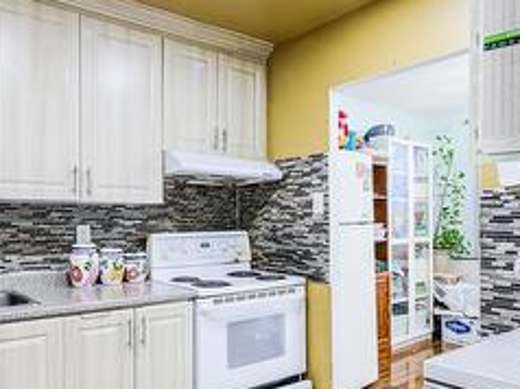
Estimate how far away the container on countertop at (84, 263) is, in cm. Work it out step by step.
Edges: (81, 244), (81, 287)
Real span ≈ 23.0 cm
Span in pixels = 287 - 244 = 43 px
Focal length ≈ 460 px
Distance from the camera = focal length × real span / span in pixels = 460 × 23.0 / 43 = 246.0 cm
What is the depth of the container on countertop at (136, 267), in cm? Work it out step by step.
Edges: (136, 251), (136, 283)
Real span ≈ 18.3 cm
Span in pixels = 283 - 251 = 32 px
Distance from the camera = focal length × real span / span in pixels = 460 × 18.3 / 32 = 263.1 cm
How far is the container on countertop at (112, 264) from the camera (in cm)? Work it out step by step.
Edges: (112, 247), (112, 285)
Real span ≈ 21.1 cm
Span in pixels = 285 - 247 = 38 px
Distance from the camera = focal length × real span / span in pixels = 460 × 21.1 / 38 = 255.4 cm
